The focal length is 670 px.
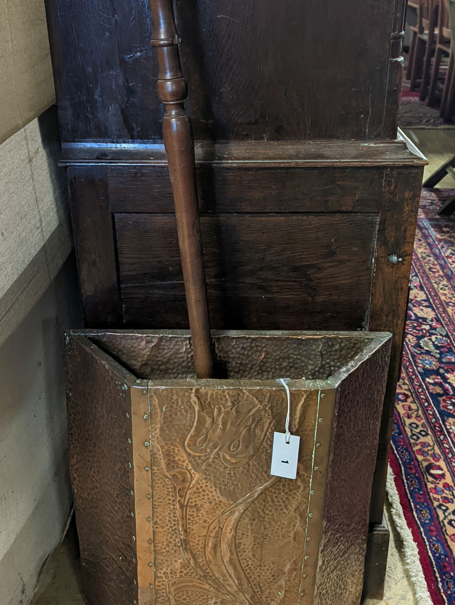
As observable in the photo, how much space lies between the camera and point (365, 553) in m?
1.47

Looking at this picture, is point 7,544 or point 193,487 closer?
point 193,487

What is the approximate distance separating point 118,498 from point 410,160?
0.78 m

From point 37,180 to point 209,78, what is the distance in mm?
423

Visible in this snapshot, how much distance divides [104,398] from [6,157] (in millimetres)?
457

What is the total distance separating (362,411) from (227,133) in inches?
21.5

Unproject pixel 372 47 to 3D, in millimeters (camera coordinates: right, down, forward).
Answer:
(244, -430, 1104)

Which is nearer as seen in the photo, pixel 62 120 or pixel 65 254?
pixel 62 120

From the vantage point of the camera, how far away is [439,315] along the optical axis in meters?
2.68

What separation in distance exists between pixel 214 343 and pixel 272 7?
592 mm

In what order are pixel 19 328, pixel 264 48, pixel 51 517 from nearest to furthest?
pixel 264 48 < pixel 19 328 < pixel 51 517

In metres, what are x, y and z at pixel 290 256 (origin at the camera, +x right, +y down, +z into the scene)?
(0.12, -0.09, 1.26)

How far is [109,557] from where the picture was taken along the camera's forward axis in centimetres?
130

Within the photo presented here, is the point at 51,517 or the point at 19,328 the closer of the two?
the point at 19,328

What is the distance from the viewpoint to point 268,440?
1.10 meters

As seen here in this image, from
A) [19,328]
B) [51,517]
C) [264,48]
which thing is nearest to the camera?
[264,48]

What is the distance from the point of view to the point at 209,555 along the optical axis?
1.19 metres

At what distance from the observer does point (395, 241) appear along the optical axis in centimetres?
124

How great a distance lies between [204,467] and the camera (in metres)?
1.12

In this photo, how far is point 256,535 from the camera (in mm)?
1178

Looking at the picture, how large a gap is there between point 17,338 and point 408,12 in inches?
273

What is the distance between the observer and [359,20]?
1083mm

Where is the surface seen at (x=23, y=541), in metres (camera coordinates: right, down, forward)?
(-0.43, 0.50, 1.44)
